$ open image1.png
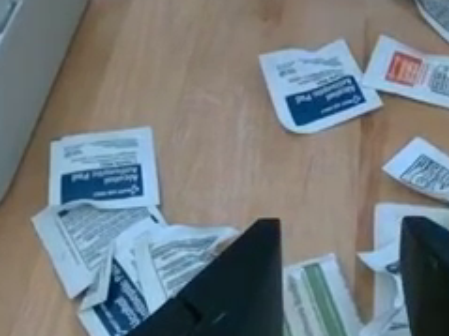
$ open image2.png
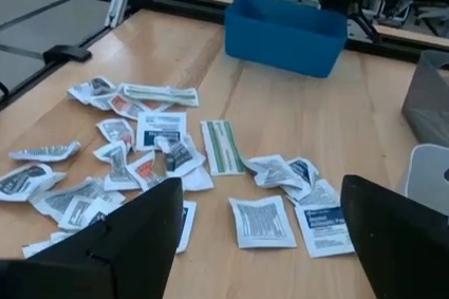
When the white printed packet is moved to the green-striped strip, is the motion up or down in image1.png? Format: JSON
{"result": "down"}
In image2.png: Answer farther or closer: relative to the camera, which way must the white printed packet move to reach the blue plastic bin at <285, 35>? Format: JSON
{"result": "farther"}
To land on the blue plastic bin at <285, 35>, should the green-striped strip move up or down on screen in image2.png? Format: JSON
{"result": "up"}
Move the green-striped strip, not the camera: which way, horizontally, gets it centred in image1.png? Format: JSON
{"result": "left"}
